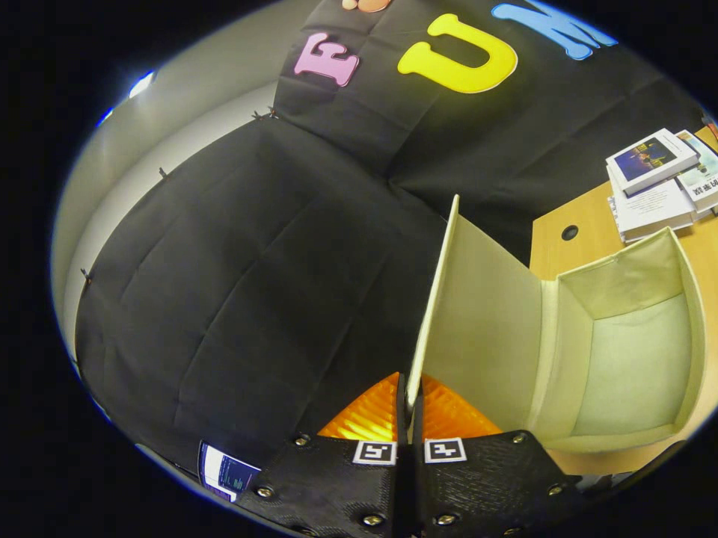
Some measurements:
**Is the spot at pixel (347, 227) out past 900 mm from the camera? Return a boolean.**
false

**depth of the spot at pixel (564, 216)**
515 mm

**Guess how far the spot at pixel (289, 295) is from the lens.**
578 mm

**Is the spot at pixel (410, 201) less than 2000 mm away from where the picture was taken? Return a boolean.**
true

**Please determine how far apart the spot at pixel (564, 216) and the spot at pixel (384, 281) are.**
608 mm

